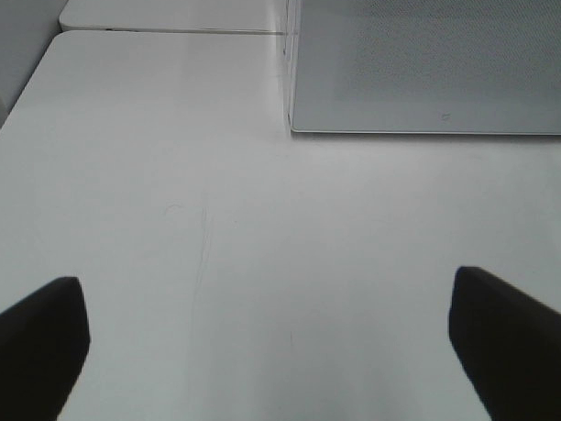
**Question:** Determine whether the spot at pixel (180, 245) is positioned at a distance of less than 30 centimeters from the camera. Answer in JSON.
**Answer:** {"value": false}

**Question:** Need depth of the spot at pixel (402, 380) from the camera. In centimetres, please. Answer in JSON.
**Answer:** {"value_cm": 36.0}

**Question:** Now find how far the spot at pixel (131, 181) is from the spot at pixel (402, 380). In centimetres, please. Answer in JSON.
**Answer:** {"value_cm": 32.6}

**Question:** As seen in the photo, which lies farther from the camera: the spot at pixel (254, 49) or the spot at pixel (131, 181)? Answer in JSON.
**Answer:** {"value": "spot at pixel (254, 49)"}

